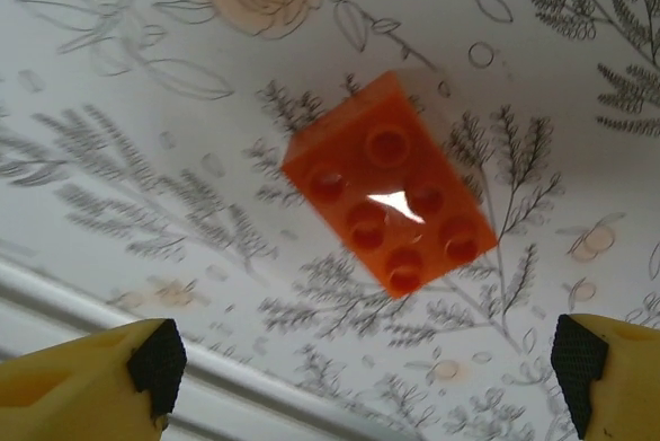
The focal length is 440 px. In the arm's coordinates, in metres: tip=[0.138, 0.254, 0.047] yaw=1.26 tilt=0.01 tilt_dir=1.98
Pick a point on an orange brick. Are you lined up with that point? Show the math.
Orange brick: at (389, 199)
Where the gripper would land: (367, 279)
Gap right in the image ≈ 0.005 m
Gap up in the image ≈ 0.024 m
Image right, in the arm's axes = (cos(yaw), sin(yaw)) = (cos(1.26), sin(1.26)) = (0.306, 0.952)
Image up, in the arm's axes = (-sin(yaw), cos(yaw)) = (-0.952, 0.306)
Move = gap right × image right + gap up × image up = 0.005 × (0.306, 0.952) + 0.024 × (-0.952, 0.306) = (-0.021, 0.012) m
New position = tip + move = (0.138, 0.254) + (-0.021, 0.012) = (0.117, 0.266) m
Length of the move = √((-0.021)² + 0.012²) = 0.024 m
Lined up (within 0.02 m)? 0.024 ≥ 0.02, so no
